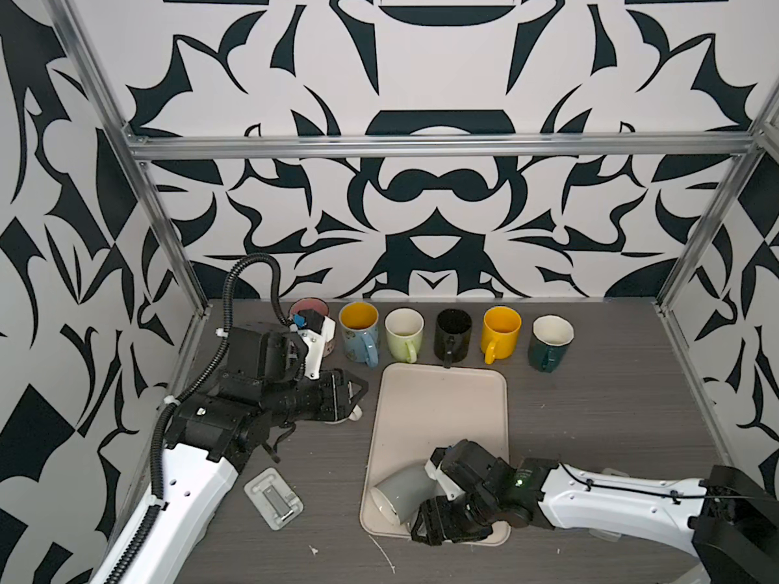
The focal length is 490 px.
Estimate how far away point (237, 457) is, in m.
0.505
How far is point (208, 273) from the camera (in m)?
1.209
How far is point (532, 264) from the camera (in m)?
1.204
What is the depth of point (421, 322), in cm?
105.9
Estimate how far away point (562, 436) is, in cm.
99.7
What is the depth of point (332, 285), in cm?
123.8
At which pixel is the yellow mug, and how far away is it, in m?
(500, 329), 1.053 m
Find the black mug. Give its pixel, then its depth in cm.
(452, 330), 108.8 cm
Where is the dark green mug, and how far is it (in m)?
(551, 339), 1.055 m
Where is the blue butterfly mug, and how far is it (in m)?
(359, 326), 1.036 m
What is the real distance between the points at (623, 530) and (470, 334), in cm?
59.5
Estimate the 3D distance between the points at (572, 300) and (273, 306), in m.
0.874
